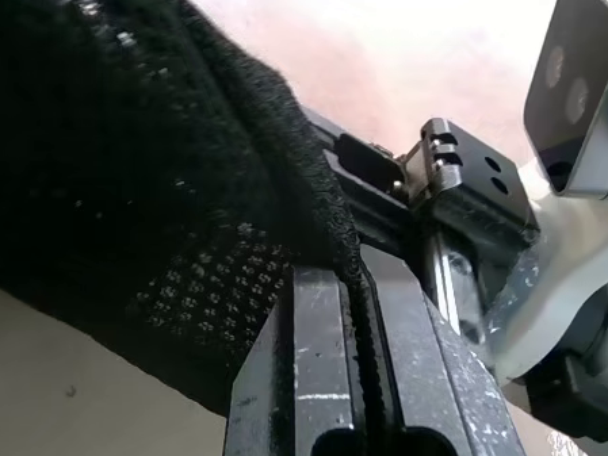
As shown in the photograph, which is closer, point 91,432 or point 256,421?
point 256,421

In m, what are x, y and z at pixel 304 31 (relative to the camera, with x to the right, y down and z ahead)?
(0.000, -0.078, 0.213)

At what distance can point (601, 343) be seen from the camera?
0.14 meters

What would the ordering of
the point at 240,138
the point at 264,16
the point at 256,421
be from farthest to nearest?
the point at 264,16 → the point at 240,138 → the point at 256,421

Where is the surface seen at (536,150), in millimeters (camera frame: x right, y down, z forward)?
(53, -18, 123)

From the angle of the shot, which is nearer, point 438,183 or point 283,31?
point 438,183

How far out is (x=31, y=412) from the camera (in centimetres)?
11.2

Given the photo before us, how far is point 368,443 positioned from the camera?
0.06 meters

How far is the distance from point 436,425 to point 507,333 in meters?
0.08

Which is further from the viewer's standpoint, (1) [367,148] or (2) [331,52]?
(2) [331,52]

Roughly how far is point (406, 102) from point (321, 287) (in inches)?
7.06

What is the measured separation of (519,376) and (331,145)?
81 millimetres

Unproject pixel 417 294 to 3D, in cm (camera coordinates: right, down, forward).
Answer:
(1.6, 1.0, 7.8)

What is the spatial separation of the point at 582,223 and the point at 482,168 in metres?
0.03

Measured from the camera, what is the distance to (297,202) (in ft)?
0.31

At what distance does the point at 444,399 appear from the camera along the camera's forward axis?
0.06 m

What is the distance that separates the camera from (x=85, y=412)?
118mm

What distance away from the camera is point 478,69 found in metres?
0.29

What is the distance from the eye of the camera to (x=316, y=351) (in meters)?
0.07

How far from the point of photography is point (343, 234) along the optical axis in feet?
0.29

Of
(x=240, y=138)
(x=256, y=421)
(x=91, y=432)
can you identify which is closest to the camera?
(x=256, y=421)

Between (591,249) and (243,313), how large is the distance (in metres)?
0.08

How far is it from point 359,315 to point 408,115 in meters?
0.18
